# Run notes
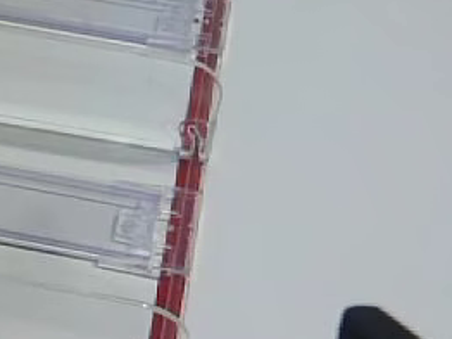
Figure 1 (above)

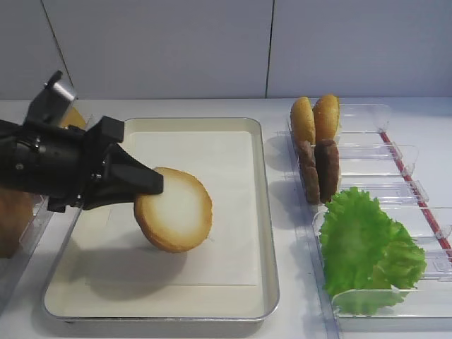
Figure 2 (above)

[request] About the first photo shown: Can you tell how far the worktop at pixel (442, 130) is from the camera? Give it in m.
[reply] 0.393 m
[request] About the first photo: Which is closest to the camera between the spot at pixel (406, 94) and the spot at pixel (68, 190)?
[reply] the spot at pixel (68, 190)
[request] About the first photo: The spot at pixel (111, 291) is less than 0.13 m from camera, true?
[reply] nope
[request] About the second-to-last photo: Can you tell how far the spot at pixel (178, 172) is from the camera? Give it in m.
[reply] 0.354 m
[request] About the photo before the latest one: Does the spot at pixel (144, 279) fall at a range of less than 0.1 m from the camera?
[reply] nope
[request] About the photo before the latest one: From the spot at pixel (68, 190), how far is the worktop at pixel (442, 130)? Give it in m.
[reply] 0.171 m
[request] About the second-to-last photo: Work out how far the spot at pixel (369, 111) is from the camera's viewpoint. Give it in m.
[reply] 0.394 m
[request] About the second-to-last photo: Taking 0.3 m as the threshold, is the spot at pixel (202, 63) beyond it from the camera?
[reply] yep
